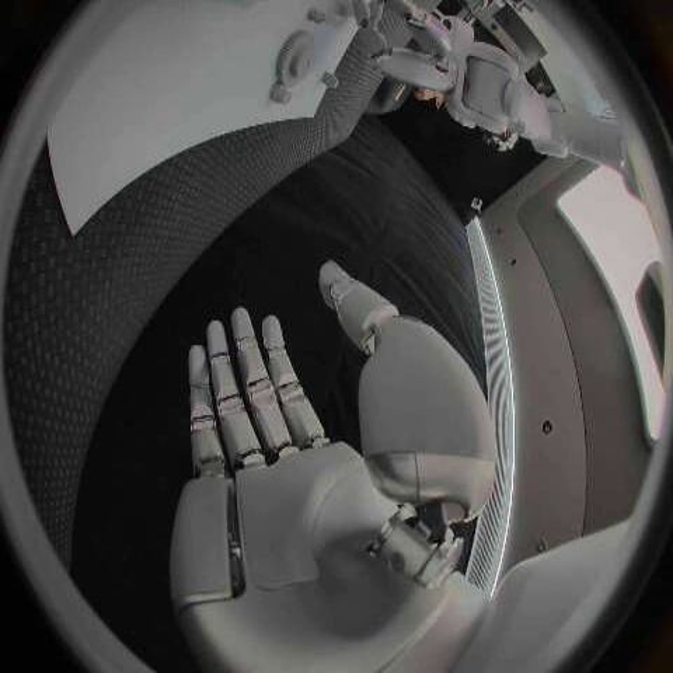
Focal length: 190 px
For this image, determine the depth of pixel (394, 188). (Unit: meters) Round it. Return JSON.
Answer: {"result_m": 1.29}
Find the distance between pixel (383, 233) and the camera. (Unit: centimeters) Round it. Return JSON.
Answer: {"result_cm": 106}
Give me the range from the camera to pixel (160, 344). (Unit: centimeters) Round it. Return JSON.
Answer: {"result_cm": 38}
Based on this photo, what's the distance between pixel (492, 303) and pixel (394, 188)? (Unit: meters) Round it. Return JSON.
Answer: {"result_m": 1.31}
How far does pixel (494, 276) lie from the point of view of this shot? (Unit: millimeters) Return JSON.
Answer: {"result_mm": 1539}
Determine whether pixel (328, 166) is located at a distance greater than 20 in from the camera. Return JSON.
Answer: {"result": true}
